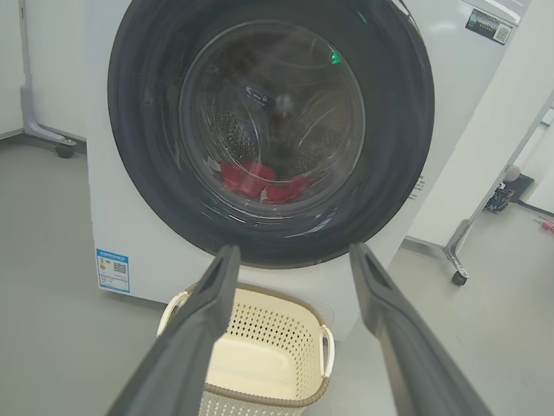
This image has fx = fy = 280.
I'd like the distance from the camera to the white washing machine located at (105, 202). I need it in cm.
52.6

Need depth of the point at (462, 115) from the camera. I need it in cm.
42.0

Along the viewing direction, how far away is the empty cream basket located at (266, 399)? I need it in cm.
38.8

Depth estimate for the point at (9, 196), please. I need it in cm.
85.7

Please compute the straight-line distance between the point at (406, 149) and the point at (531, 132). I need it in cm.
94.0

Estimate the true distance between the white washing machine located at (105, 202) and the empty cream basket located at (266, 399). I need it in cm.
43.5

